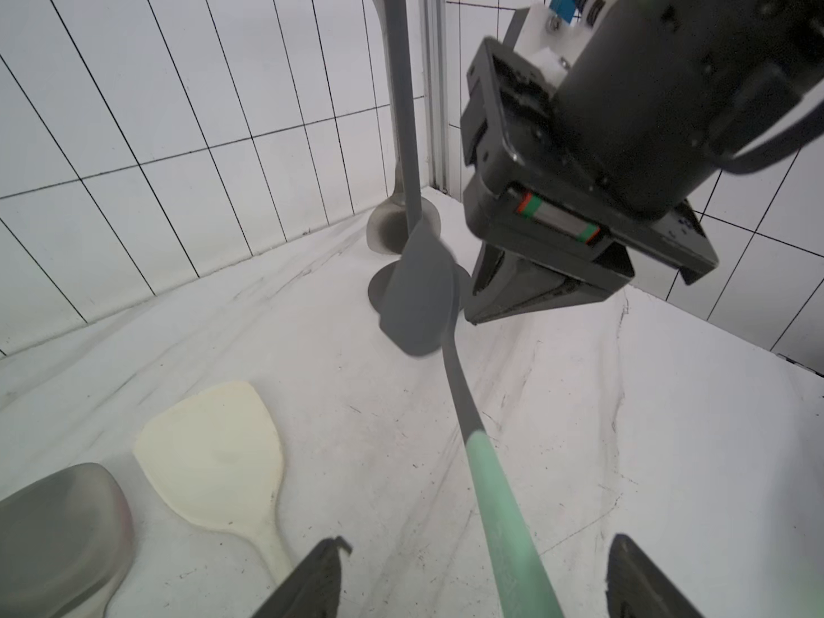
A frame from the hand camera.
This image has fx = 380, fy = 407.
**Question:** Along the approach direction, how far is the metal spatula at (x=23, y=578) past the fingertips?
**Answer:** 3.6 inches

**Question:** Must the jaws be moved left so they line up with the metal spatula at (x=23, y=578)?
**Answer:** yes

